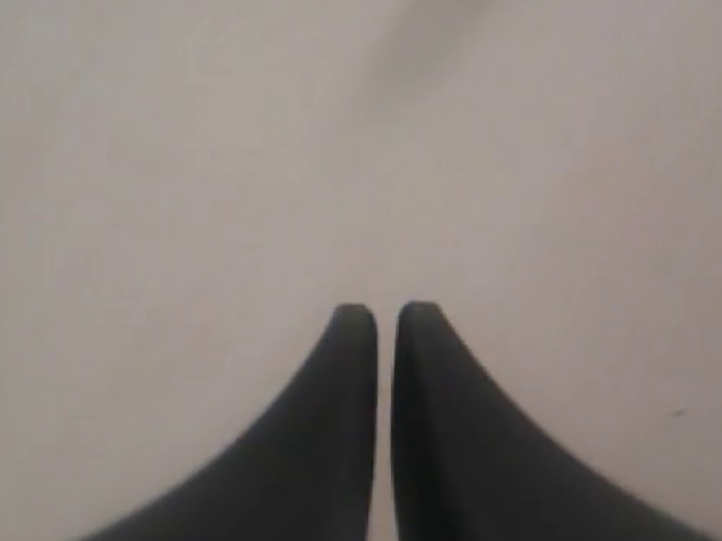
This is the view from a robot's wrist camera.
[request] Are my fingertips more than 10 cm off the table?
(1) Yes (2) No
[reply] (1) Yes
